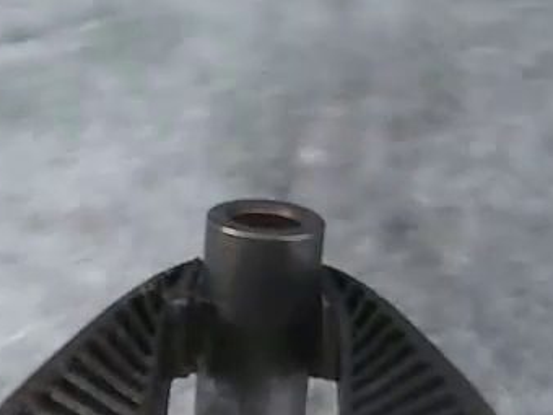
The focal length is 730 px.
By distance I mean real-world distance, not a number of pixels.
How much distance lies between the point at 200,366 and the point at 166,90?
57 millimetres

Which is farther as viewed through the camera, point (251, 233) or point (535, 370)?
point (535, 370)

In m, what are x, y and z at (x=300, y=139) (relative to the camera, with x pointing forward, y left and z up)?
(0.146, -0.005, 0.014)

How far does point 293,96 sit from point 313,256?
0.141 feet

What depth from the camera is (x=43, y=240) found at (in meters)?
0.151

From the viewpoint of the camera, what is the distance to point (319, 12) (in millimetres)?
143

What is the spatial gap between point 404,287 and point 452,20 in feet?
0.178

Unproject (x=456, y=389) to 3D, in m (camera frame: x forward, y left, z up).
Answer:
(0.097, -0.024, -0.024)

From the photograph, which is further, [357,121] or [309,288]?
[357,121]

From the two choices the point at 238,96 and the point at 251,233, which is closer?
the point at 251,233

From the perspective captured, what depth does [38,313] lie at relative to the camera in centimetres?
15.3

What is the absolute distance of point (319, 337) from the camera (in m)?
0.118

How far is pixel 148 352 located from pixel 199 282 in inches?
0.64

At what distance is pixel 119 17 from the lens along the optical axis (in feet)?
0.474

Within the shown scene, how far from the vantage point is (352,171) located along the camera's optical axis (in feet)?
0.481

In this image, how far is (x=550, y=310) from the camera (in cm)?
14.9

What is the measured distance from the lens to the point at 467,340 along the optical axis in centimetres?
15.0

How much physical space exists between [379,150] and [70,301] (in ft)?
0.230

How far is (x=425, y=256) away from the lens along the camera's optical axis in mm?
148

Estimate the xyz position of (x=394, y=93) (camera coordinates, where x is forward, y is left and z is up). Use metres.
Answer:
(0.144, -0.024, 0.023)
